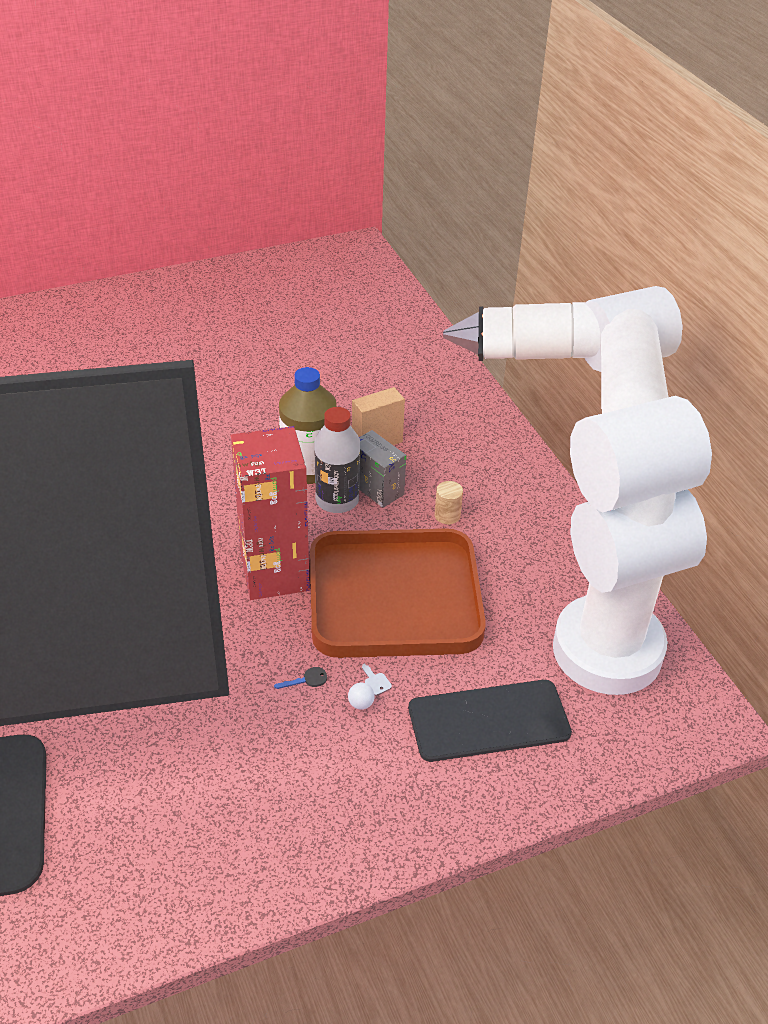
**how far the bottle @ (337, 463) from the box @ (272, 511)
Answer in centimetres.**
16

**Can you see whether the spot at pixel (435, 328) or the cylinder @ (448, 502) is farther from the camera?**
spot at pixel (435, 328)

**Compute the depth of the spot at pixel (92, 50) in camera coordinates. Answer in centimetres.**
152

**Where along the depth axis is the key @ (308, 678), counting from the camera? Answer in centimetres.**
121

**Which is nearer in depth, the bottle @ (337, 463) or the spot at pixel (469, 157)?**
bottle @ (337, 463)

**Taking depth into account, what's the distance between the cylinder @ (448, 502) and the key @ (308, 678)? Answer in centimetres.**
29

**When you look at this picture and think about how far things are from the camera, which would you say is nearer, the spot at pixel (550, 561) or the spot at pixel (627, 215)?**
spot at pixel (550, 561)

